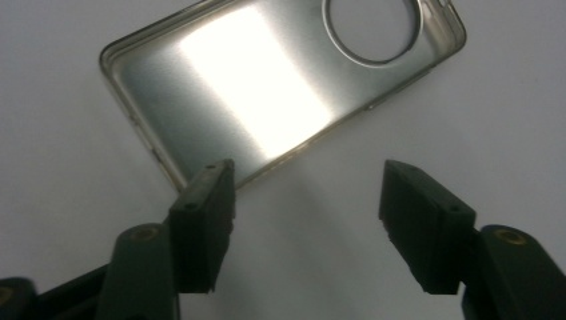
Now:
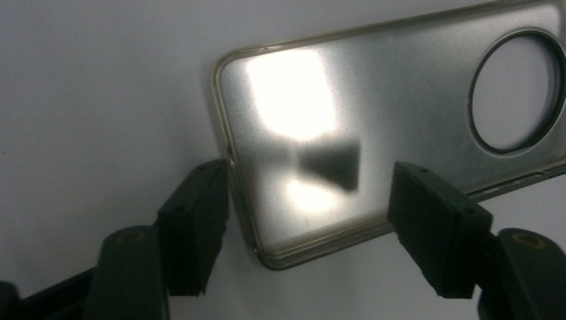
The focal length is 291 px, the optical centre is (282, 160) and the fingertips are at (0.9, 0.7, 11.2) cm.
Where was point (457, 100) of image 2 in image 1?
[318, 34]
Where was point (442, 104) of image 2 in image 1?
[306, 39]
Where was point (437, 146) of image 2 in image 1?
[321, 73]
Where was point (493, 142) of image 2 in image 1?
[373, 56]
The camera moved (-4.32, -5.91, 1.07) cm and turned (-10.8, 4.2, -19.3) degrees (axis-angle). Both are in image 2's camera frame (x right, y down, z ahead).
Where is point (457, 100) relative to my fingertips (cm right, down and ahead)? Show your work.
In image 1: (318, 34)
Lens distortion: small
With the camera's turn undone = (318, 34) rotated by (10.8, -4.2, 19.3) degrees = (352, -17)
Parallax in y = -17 - 100 = -117 px
Pixels from centre = -17 - 160 = -177 px
Depth = (focal length × move down - pixels from centre × move ahead) / parallax = (291 × (-5.91) - (-177) × 1.07) / (-117) = (-1719.81 - (-189.39)) / (-117) = -1530.42 / (-117) = 13.1 cm
Right of the camera = (x - centre x) × depth / focal length = (457 - 282) × 13.1 / 291 = 7.9 cm
Down from the camera = (y - centre y) × depth / focal length = (100 - 160) × 13.1 / 291 = -2.7 cm
From the fingertips = (right, down, depth) - fingertips = (7.9, -2.7, 13.1) - (0.9, 0.7, 11.2) = (7.0, -3.4, 1.9) cm
Between the fingers? no
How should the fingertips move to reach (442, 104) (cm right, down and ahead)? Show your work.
In image 1: (306, 39)
Lens distortion: small
With the camera's turn undone = (306, 39) rotated by (10.8, -4.2, 19.3) degrees = (338, -16)
Parallax in y = -16 - 104 = -120 px
Pixels from centre = -16 - 160 = -176 px
Depth = (focal length × move down - pixels from centre × move ahead) / parallax = (291 × (-5.91) - (-176) × 1.07) / (-120) = (-1719.81 - (-188.32)) / (-120) = -1531.49 / (-120) = 12.8 cm
Right of the camera = (x - centre x) × depth / focal length = (442 - 282) × 12.8 / 291 = 7.0 cm
Down from the camera = (y - centre y) × depth / focal length = (104 - 160) × 12.8 / 291 = -2.5 cm
From the fingertips = (right, down, depth) - fingertips = (7.0, -2.5, 12.8) - (0.9, 0.7, 11.2) = (6.1, -3.2, 1.6) cm
Between the fingers? no
